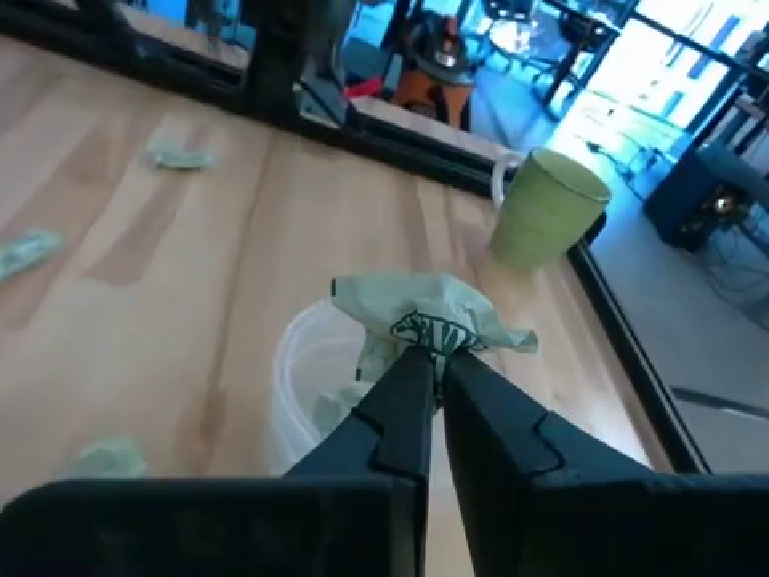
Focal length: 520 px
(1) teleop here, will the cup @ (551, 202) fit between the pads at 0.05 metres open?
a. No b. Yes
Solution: a
